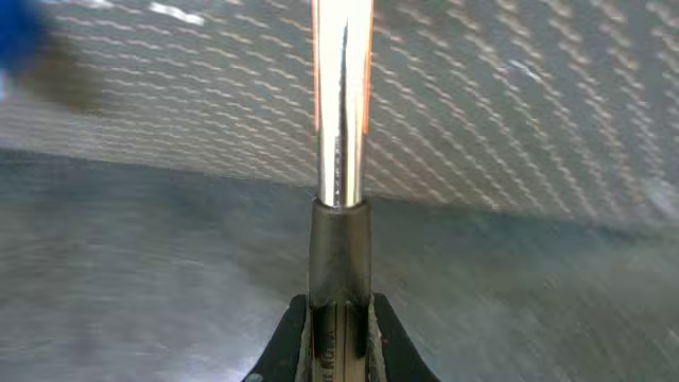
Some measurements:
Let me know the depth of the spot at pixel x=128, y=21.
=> 20.6 centimeters
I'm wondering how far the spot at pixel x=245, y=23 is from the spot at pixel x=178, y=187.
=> 21.8 centimeters
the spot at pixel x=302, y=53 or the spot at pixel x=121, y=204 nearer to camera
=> The spot at pixel x=302, y=53
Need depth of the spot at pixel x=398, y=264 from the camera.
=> 32.7 centimeters
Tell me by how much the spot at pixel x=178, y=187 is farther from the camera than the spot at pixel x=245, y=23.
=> 16.2 centimeters
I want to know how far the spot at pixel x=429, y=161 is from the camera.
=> 31.0 centimeters
